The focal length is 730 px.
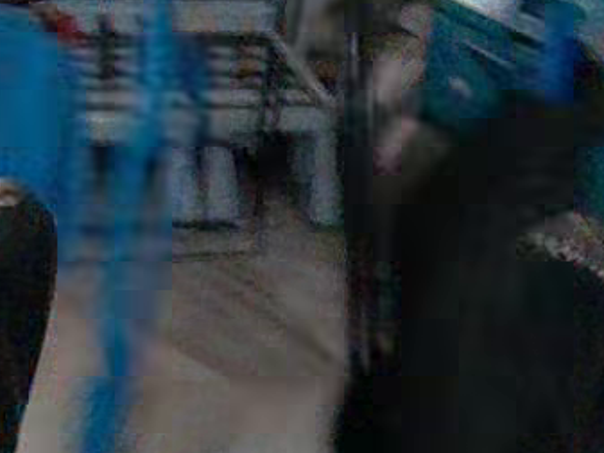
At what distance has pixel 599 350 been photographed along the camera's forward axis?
86 millimetres

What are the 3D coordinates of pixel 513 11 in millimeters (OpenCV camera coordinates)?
(276, -283, 982)

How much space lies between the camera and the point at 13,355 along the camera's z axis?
81mm

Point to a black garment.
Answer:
(470, 342)

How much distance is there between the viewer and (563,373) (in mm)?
94

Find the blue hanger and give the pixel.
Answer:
(126, 160)

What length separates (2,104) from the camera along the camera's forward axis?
40.1cm

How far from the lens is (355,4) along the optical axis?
3.060 feet

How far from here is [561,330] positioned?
0.310 ft

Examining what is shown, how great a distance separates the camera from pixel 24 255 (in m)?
0.084

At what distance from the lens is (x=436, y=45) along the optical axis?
1.180 metres

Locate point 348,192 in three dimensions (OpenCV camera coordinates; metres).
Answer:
(0.058, -0.044, 0.947)
